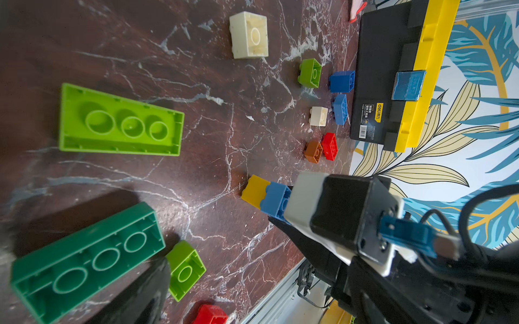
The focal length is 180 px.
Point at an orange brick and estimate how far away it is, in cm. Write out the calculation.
Position in the image: (313, 151)
Endpoints: (309, 161), (317, 139)
Size in the image = sqrt((317 - 309)^2 + (161 - 139)^2) = 23 px
True size: about 4.2 cm
Distance = focal length * true size / size in the image = 180 * 4.2 / 23 = 32.9 cm
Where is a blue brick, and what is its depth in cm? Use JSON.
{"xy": [276, 201], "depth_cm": 18.5}
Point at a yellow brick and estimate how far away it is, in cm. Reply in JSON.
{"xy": [254, 191], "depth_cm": 22.1}
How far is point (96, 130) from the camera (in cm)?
10.4
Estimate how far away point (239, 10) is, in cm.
17.7
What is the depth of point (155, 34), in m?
0.127
